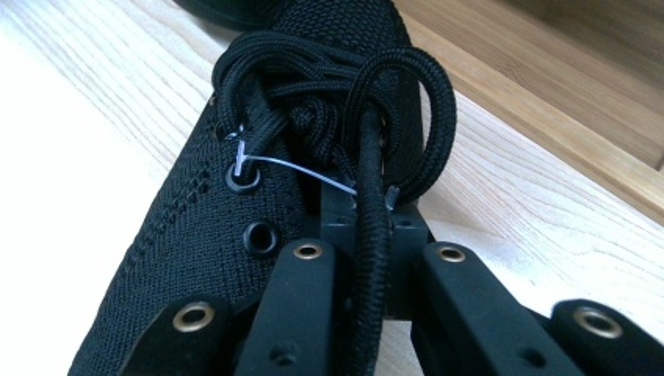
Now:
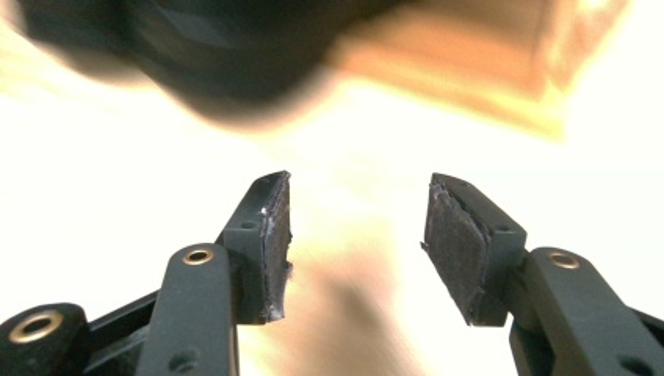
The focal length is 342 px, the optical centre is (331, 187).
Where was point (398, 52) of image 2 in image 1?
[526, 85]
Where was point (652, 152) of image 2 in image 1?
out of view
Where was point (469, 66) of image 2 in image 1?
[597, 121]
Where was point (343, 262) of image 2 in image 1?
hidden
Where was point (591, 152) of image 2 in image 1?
out of view
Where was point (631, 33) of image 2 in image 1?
out of view
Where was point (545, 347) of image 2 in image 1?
on the gripper
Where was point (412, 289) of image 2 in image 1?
hidden
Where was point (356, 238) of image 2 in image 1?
hidden
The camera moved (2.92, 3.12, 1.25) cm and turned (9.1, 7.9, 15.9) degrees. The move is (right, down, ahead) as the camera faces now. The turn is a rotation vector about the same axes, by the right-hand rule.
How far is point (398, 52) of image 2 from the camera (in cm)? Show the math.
Same point in image 1: (526, 85)
Lens distortion: small
Corrected for the turn = (526, 85) rotated by (-9.1, -7.9, -15.9) degrees = (438, 108)
Shift in y = 108 - 52 = 56 px
Pixels from centre = 108 - 187 = -79 px
Depth = (focal length * move down - pixels from centre * move ahead) / shift = (342 * 3.12 - (-79) * 1.25) / 56 = (1067.04 - (-98.75)) / 56 = 1165.79 / 56 = 20.8 cm
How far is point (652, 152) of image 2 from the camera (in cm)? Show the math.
Same point in image 1: out of view, so can't triangulate
Estimated depth: about 17.9 cm
